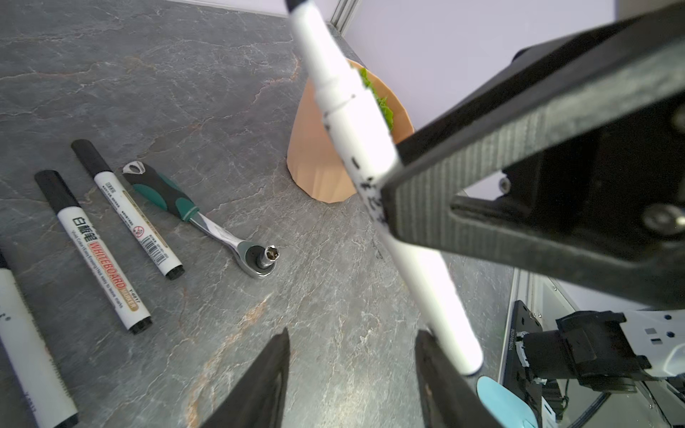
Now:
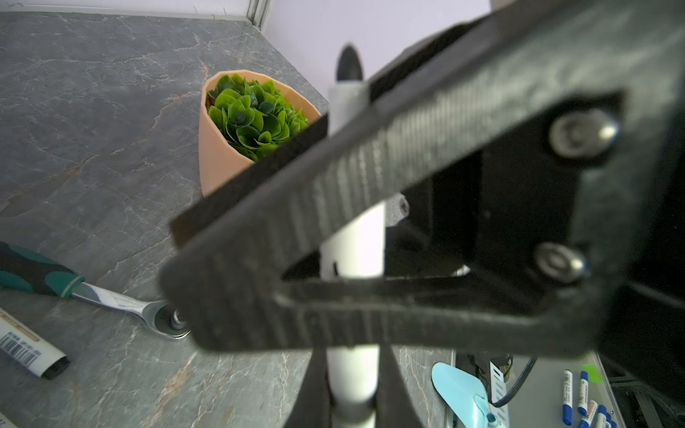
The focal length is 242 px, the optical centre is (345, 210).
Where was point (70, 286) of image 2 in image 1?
[190, 212]
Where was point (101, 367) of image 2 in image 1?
[203, 282]
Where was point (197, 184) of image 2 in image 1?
[283, 155]
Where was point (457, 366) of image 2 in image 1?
[505, 385]
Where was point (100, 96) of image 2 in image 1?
[219, 72]
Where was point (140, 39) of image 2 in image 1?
[250, 31]
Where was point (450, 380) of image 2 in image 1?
[498, 399]
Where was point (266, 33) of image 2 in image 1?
[346, 37]
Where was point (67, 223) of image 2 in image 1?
[189, 165]
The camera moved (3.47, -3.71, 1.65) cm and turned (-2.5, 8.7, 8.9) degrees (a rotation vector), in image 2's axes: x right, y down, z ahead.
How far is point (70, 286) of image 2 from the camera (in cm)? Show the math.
Match in image 1: (190, 212)
Lens distortion: small
Corrected for the turn = (190, 212) rotated by (2.5, -8.7, -8.9) degrees = (134, 231)
Shift in x = 134 - 70 = 64 px
Pixels from centre = 134 - 345 = -211 px
Depth = (focal length × move right - pixels from centre × move ahead) / shift = (242 × 3.47 - (-211) × 1.65) / 64 = (839.74 - (-348.15)) / 64 = 1187.89 / 64 = 18.6 cm
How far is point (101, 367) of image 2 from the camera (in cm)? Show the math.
Match in image 1: (203, 282)
Lens distortion: small, but non-square pixels can throw off triangulation
Depth ≈ 18.0 cm
